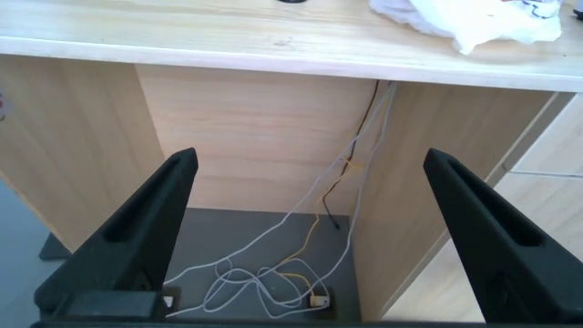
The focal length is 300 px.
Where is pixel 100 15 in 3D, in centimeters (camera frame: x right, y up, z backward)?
(-21.4, 17.5, -34.4)

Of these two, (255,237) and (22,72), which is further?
(255,237)

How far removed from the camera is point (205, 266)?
1.157 m

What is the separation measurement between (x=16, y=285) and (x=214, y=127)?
84.1 centimetres

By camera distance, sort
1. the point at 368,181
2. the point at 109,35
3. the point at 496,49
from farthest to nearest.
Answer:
the point at 368,181, the point at 496,49, the point at 109,35

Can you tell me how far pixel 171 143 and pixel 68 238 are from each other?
0.475 meters

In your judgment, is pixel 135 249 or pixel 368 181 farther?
pixel 368 181

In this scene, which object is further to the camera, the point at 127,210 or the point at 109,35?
the point at 109,35

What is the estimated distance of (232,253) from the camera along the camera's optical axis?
119.2 centimetres

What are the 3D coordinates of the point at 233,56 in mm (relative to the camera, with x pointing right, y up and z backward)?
(-54, 107, -290)

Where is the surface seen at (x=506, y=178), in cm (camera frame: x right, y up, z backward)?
(30.6, -1.2, -43.1)

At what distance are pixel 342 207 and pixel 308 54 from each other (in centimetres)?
102.4

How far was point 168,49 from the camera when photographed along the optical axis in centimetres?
28.6

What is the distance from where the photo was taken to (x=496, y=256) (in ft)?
0.291

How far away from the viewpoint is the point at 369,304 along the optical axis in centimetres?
99.3

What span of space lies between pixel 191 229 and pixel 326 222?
21.99 inches

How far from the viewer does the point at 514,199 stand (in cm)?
46.2

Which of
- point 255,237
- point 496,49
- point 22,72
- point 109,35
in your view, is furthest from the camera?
point 255,237

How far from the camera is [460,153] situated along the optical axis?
0.542m

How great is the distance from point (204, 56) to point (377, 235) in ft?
2.670

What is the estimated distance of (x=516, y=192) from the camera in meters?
0.451

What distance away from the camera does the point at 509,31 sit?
32.2 cm

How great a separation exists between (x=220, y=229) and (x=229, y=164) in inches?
11.84
